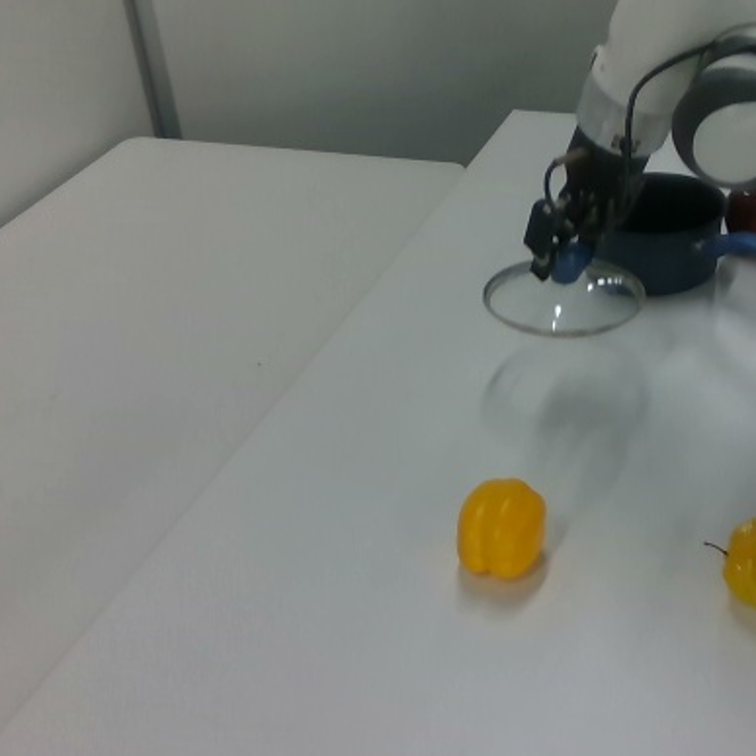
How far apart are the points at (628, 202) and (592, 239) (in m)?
0.052
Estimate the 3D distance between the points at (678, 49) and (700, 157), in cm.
10.3
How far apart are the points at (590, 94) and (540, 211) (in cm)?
12.1
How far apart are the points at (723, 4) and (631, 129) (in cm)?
13.1
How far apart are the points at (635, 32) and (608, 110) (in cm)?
7.7
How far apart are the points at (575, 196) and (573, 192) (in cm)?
0.4
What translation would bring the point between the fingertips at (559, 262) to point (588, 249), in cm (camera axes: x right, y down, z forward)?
3.1, -1.5, 0.5
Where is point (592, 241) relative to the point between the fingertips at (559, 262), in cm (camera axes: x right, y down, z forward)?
3.4, -2.2, -0.4
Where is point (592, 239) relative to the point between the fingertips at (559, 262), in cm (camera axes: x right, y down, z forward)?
3.4, -2.3, -0.5
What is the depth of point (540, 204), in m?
1.124
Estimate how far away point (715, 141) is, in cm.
93.2
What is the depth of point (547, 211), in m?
1.118
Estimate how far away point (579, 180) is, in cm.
111.3
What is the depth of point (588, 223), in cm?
122.3
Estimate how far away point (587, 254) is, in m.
1.242
